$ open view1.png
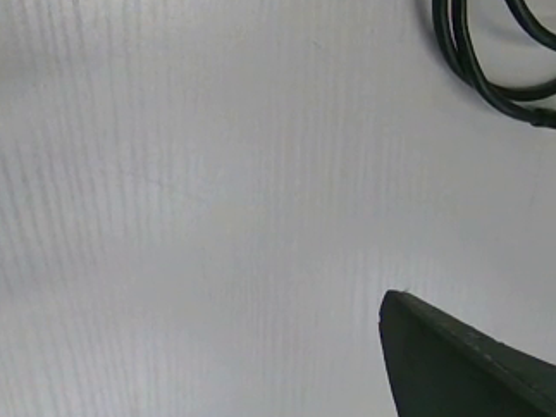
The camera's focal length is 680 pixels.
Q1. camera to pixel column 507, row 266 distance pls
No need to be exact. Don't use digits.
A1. Thirty-six centimetres

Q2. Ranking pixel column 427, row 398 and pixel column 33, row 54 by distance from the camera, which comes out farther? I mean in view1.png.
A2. Pixel column 33, row 54

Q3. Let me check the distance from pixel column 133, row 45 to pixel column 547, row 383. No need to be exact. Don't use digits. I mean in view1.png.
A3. Sixteen centimetres

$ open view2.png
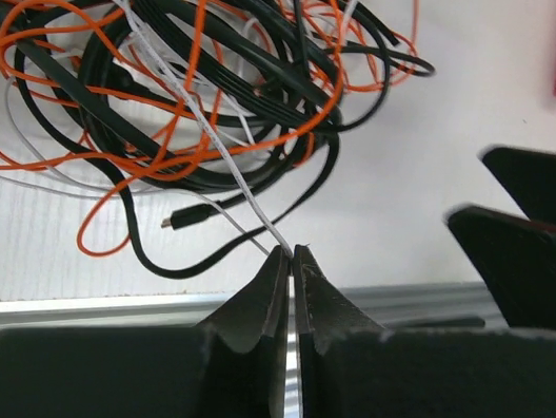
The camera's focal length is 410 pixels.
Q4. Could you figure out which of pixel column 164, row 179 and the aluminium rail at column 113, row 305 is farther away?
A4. The aluminium rail at column 113, row 305

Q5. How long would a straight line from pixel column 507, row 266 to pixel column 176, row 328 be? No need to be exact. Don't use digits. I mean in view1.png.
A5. Eighteen centimetres

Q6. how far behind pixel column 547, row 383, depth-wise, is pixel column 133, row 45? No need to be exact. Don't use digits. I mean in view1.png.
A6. Eleven centimetres

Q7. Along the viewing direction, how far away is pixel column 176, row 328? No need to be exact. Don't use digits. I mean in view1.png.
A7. Twenty-six centimetres

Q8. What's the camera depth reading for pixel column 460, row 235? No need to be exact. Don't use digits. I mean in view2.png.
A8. Seventeen centimetres

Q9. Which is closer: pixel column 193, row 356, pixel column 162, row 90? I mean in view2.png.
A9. Pixel column 193, row 356

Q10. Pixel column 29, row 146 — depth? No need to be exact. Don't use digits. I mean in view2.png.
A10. Twenty centimetres

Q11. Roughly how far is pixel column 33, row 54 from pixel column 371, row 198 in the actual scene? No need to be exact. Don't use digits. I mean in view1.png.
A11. Fifteen centimetres

